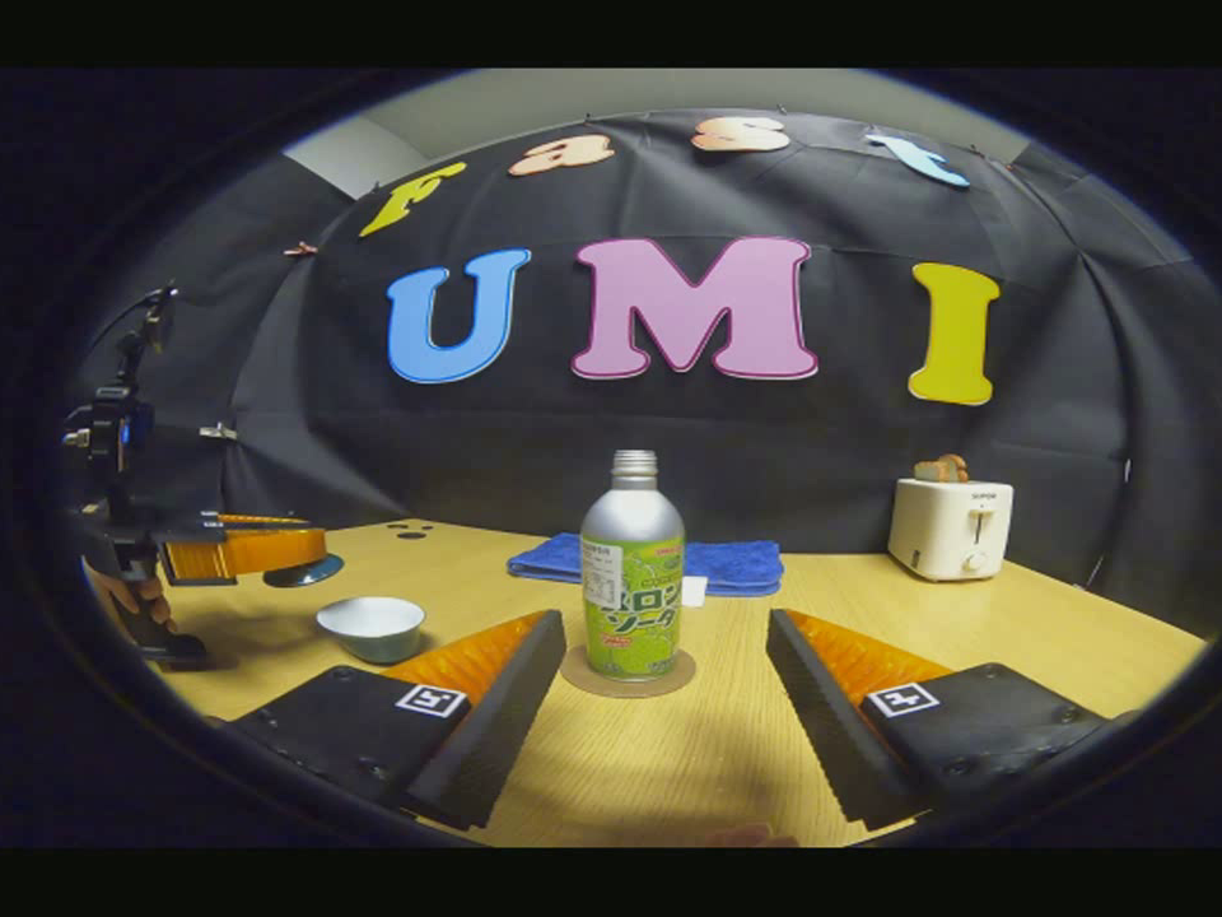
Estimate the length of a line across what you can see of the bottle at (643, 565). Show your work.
Physical size ≈ 6.4 cm
Opposite edges: (582, 565), (682, 565)
Apparent size = 682 - 582 = 100 px
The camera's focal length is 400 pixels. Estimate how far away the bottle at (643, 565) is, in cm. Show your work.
Depth = focal length × physical size / apparent size = 400 × 6.4 / 100 = 25.6 cm
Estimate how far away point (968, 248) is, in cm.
44.0
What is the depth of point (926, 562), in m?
0.435
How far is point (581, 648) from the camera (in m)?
0.310
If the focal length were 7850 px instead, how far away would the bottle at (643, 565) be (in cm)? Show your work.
Depth = focal length × physical size / apparent size = 7850 × 6.4 / 100 = 502.4 cm
